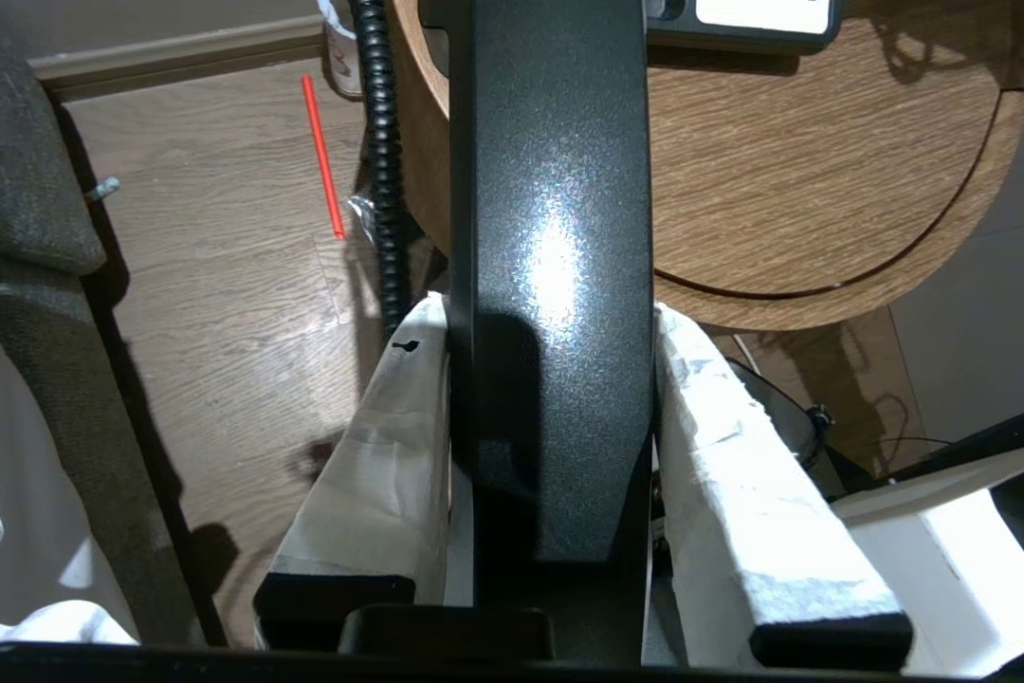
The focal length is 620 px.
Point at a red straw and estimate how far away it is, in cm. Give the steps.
Position in the image: (324, 157)
Edges: (304, 76), (341, 239)
Size in pixels = √((341 - 304)² + (239 - 76)²) = 167 px
Real size ≈ 23.4 cm
Distance = focal length × real size / size in pixels = 620 × 23.4 / 167 = 86.9 cm
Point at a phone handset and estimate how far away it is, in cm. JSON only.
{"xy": [552, 236], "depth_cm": 9.3}
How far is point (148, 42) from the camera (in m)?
0.73
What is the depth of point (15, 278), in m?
0.50
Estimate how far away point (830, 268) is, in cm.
33.5
